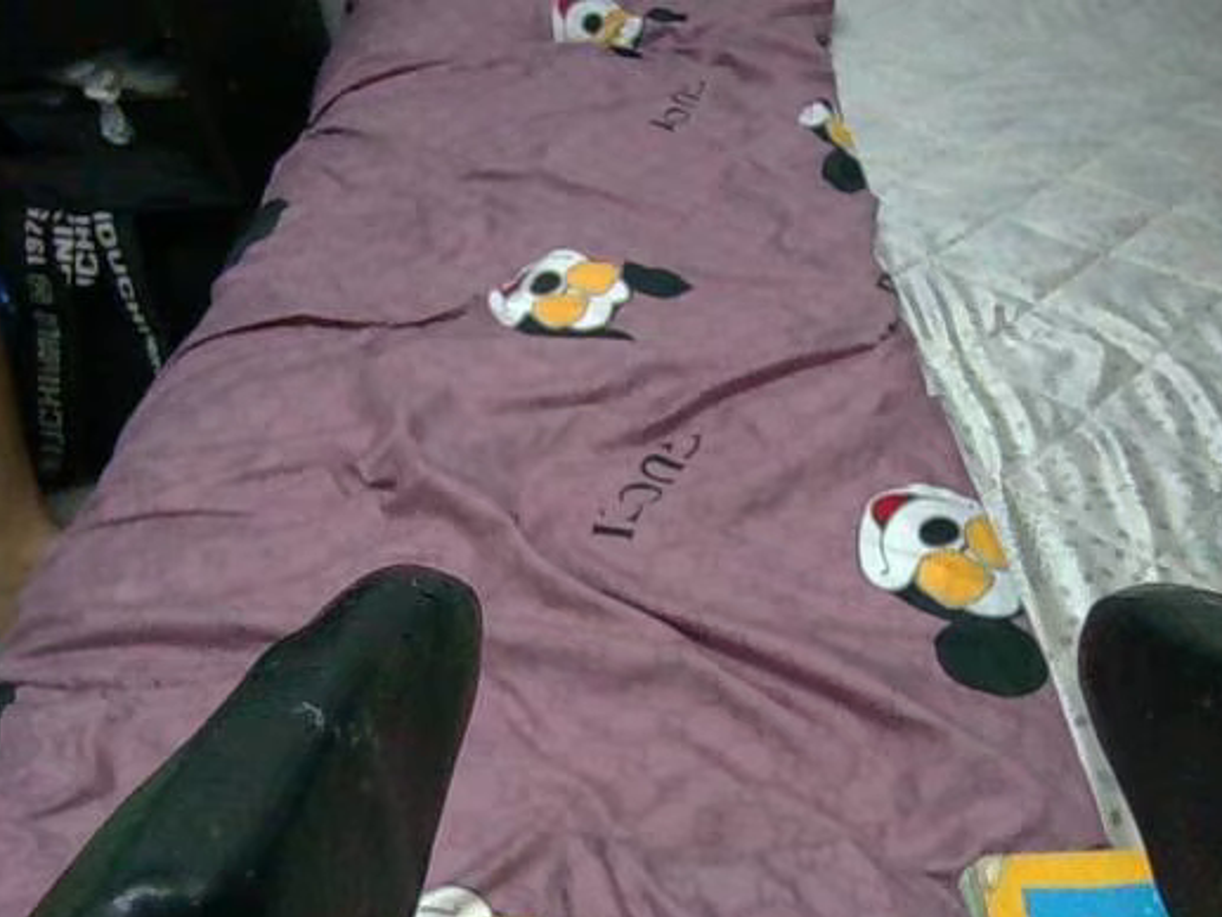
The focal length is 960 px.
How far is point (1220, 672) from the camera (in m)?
0.07
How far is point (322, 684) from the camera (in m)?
0.07
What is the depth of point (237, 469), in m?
0.53
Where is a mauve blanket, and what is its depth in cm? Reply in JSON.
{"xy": [554, 341], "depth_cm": 60.5}
